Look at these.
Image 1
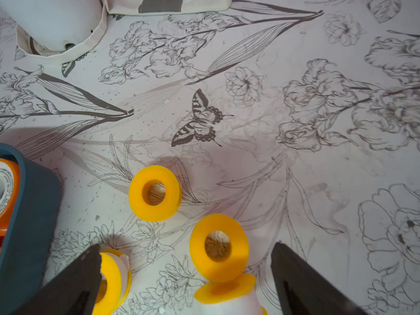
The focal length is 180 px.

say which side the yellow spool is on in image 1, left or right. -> Left
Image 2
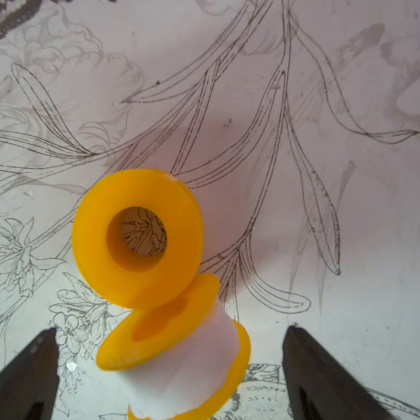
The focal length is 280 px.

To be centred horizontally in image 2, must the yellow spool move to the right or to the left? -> Right
